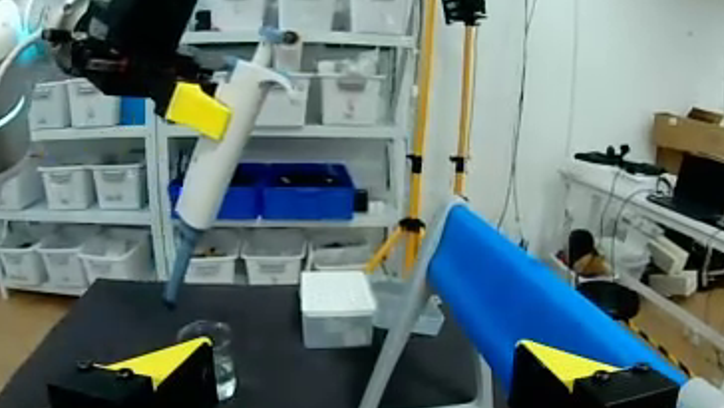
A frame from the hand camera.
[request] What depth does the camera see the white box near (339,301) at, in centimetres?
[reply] 59.5 cm
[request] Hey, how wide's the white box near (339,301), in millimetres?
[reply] 100 mm
